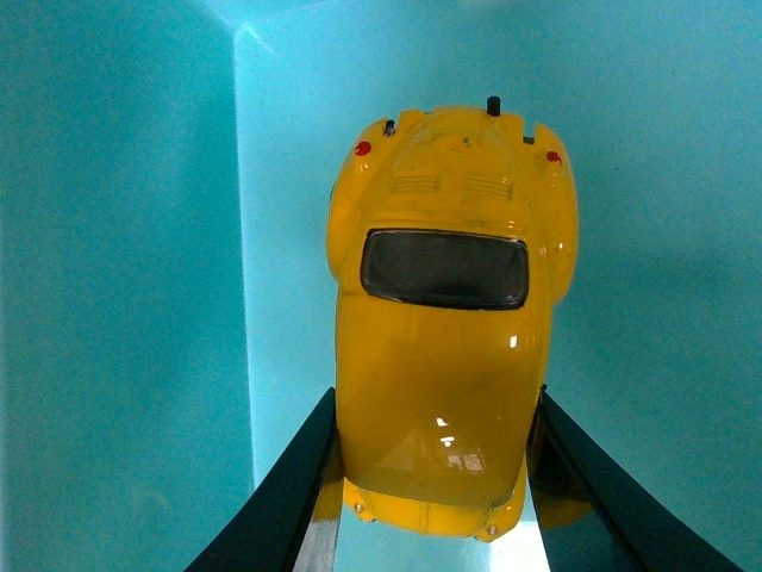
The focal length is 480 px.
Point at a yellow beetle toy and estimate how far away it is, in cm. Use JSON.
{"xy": [448, 358], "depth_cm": 7.3}
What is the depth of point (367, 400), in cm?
7.8
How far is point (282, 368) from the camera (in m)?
0.20
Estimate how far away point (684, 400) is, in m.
0.16
